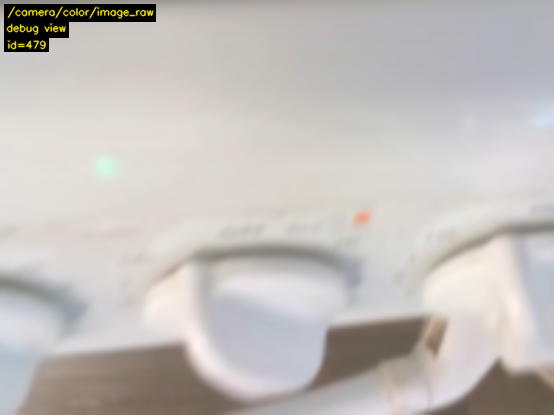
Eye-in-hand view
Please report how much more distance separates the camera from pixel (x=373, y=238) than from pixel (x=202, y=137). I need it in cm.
3.7cm

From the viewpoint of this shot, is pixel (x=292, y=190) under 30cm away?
yes

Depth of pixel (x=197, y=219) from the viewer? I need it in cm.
15.6cm

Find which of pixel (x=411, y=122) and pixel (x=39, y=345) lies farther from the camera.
pixel (x=39, y=345)

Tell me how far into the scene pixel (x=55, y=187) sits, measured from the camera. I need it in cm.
14.0cm

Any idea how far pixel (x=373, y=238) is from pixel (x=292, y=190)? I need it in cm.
3.3cm

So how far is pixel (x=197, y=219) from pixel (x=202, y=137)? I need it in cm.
2.6cm

